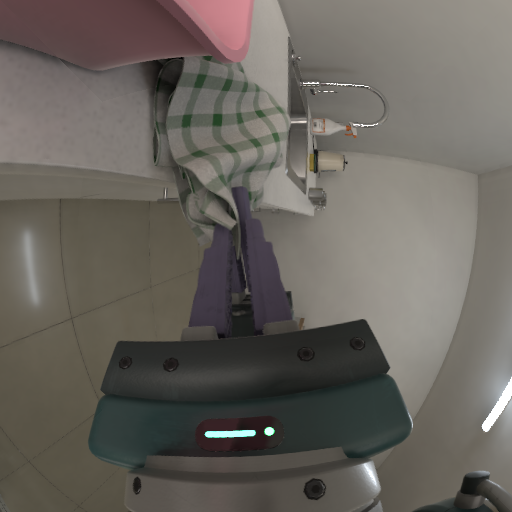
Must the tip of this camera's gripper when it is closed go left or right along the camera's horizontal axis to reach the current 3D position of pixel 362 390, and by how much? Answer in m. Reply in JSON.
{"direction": "right", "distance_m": 0.038}

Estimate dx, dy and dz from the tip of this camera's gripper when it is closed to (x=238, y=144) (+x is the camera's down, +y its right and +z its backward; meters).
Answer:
(-0.082, -0.003, -0.022)

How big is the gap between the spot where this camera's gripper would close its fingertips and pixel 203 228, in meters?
0.026

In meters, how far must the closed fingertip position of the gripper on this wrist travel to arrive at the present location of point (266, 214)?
1.983

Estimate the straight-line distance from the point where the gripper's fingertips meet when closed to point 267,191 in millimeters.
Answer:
281

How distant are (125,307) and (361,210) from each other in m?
1.951

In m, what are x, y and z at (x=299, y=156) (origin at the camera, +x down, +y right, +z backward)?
(-0.480, 0.210, -1.015)

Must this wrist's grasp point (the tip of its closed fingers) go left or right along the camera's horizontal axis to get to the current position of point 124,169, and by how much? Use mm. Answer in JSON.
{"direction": "left", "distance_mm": 68}

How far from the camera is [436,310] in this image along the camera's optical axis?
1711 mm

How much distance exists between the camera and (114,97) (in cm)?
9.4

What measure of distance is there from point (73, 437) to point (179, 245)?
58.77 inches

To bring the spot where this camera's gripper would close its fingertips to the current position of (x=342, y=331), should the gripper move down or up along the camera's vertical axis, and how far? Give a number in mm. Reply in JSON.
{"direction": "down", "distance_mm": 41}

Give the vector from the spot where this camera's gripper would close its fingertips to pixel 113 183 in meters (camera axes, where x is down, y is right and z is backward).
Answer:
(-0.134, -0.287, -0.232)

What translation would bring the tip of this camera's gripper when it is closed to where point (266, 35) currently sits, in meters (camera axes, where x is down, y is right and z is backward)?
(-0.431, 0.034, -0.143)

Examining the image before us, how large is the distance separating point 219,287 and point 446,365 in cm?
281.1

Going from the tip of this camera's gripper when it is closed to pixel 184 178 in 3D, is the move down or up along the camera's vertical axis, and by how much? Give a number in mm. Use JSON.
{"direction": "up", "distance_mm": 43}

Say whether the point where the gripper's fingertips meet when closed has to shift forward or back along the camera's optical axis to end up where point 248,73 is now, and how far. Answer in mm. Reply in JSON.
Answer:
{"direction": "forward", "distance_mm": 99}

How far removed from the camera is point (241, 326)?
0.188 metres

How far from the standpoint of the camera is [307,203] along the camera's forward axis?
120.6 centimetres

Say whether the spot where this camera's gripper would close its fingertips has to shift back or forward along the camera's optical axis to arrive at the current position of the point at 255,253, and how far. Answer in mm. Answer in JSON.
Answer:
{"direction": "back", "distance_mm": 47}
